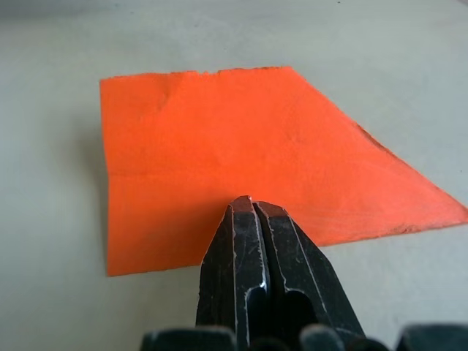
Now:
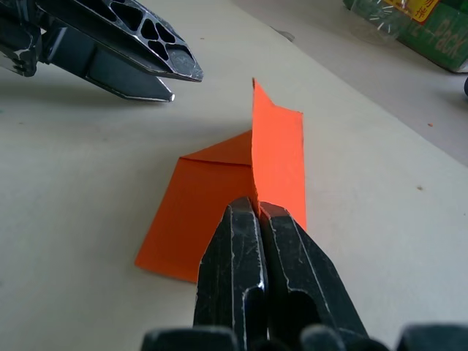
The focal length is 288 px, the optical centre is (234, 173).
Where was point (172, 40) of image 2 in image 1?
out of view
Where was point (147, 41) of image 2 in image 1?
out of view
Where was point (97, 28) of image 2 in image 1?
out of view
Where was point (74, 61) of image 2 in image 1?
out of view
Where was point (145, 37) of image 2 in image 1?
out of view
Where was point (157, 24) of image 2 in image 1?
out of view
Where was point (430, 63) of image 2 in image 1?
out of view
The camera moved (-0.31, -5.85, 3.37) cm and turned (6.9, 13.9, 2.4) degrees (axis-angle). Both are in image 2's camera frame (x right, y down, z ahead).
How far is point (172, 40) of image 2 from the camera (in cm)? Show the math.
Match in image 1: out of view, so can't triangulate
Depth ≈ 14.9 cm
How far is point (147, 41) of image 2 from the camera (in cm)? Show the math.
Match in image 1: out of view, so can't triangulate
Depth ≈ 13.4 cm
